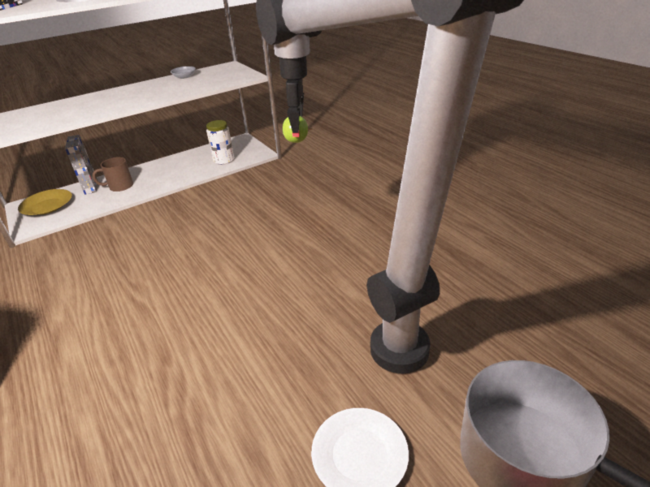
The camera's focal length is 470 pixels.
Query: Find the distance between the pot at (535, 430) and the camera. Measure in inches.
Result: around 31.6 in
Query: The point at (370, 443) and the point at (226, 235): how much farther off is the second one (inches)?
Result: around 21.2 in
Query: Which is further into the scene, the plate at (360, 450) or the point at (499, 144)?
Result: the point at (499, 144)
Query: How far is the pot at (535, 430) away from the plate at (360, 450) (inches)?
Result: around 11.9 in
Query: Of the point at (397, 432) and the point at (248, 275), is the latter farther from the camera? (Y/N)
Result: Y
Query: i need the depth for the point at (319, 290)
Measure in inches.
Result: around 44.4 in
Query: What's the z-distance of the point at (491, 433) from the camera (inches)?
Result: around 31.6 in
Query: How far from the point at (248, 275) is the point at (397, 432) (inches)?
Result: around 21.9 in
